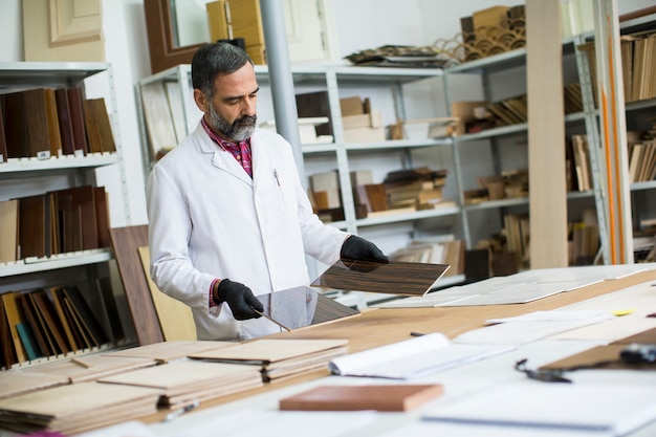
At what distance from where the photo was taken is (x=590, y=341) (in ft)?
5.00

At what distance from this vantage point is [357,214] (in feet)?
16.3

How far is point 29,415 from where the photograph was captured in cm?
135

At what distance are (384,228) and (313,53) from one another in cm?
130

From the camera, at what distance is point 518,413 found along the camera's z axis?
106cm

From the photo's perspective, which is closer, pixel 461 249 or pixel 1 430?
pixel 1 430

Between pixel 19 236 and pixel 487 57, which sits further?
pixel 487 57

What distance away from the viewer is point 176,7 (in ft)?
15.2

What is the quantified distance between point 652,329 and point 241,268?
1.34 metres

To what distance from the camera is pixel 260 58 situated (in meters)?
4.60

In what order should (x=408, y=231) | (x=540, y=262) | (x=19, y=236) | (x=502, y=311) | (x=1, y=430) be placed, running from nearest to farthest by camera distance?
(x=1, y=430), (x=502, y=311), (x=19, y=236), (x=540, y=262), (x=408, y=231)

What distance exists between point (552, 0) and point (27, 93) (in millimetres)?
2844

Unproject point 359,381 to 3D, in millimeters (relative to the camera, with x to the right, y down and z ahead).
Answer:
(54, 277, 1420)

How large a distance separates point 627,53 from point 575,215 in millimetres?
1181

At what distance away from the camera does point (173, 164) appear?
258cm

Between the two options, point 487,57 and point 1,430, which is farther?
point 487,57

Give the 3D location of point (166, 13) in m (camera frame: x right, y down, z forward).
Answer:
(-0.87, -1.11, 4.53)

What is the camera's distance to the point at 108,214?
4.01 metres

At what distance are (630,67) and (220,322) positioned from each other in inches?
118

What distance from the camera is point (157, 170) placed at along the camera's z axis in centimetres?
258

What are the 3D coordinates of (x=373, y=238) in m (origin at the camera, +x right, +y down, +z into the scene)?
(0.30, 0.13, 5.55)

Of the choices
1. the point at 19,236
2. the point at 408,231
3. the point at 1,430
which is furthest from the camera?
the point at 408,231

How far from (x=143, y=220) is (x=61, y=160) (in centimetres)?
71
